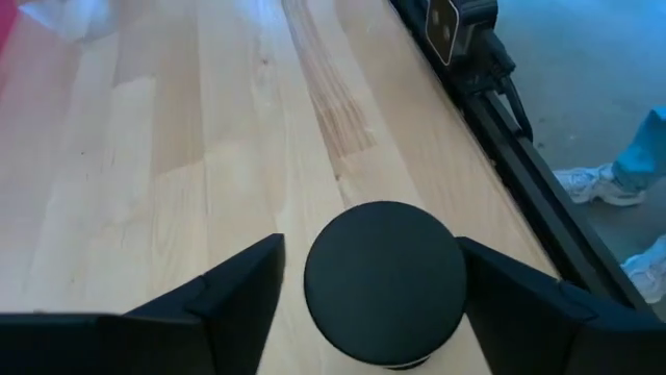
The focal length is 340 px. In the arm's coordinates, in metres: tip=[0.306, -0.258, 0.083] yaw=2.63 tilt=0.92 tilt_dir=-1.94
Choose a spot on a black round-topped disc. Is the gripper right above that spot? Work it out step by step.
Black round-topped disc: pixel (384, 281)
Spot straight below the gripper: (367, 249)
Gap right in the picture ~ 0.005 m
Gap up in the picture ~ -0.013 m
Picture right, in the arm's axes = (cos(yaw), sin(yaw)) = (cos(2.63), sin(2.63)) = (-0.872, 0.490)
Picture up, in the arm's axes = (-sin(yaw), cos(yaw)) = (-0.490, -0.872)
Move = gap right * picture right + gap up * picture up = 0.005 * (-0.872, 0.490) + (-0.013) * (-0.490, -0.872) = (0.002, 0.014) m
New position = tip + move = (0.306, -0.258) + (0.002, 0.014) = (0.308, -0.244) m
Length of the move = sqrt(0.002**2 + 0.014**2) = 0.014 m
Lined up (within 0.02 m)? 0.014 < 0.02, so yes
